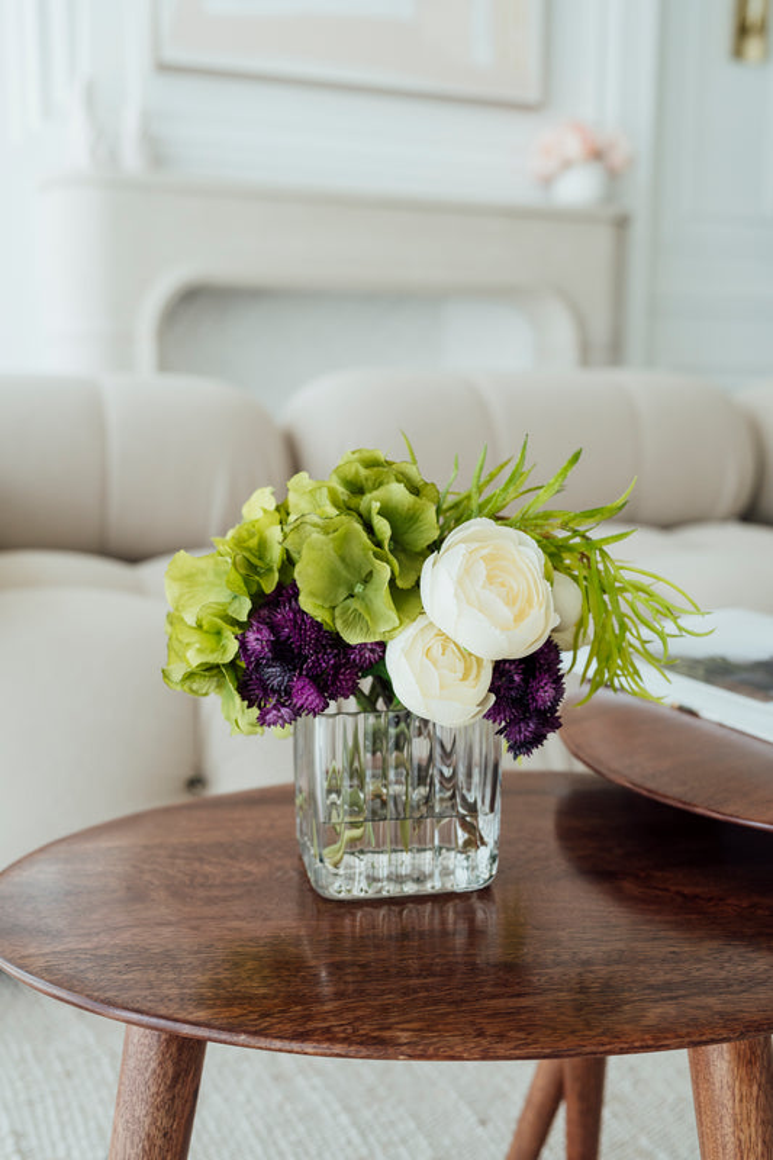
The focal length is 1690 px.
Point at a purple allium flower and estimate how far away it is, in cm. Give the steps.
Pixel: (298, 661)
Endpoints: (240, 644), (358, 680)
Apparent size = √((358 - 240)² + (680 - 644)²) = 123 px
Real size ≈ 7.2 cm
Distance from the camera = focal length · real size / apparent size = 1690 · 7.2 / 123 = 98.9 cm
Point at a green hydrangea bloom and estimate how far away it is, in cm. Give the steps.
Pixel: (361, 544)
Endpoints: (354, 643), (369, 450)
Apparent size = √((369 - 354)² + (643 - 450)²) = 194 px
Real size ≈ 11.2 cm
Distance from the camera = focal length · real size / apparent size = 1690 · 11.2 / 194 = 97.6 cm
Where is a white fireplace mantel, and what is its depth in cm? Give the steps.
Pixel: (306, 251)
Endpoints: (45, 255), (619, 264)
Apparent size = √((619 - 45)² + (264 - 255)²) = 574 px
Real size ≈ 147.4 cm
Distance from the camera = focal length · real size / apparent size = 1690 · 147.4 / 574 = 434.0 cm
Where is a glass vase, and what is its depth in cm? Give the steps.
Pixel: (396, 804)
Endpoints: (296, 789), (498, 819)
Apparent size = √((498 - 296)² + (819 - 789)²) = 204 px
Real size ≈ 12.5 cm
Distance from the camera = focal length · real size / apparent size = 1690 · 12.5 / 204 = 103.6 cm
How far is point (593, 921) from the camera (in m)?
1.009
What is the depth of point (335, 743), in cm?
102.2
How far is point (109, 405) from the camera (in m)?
2.476
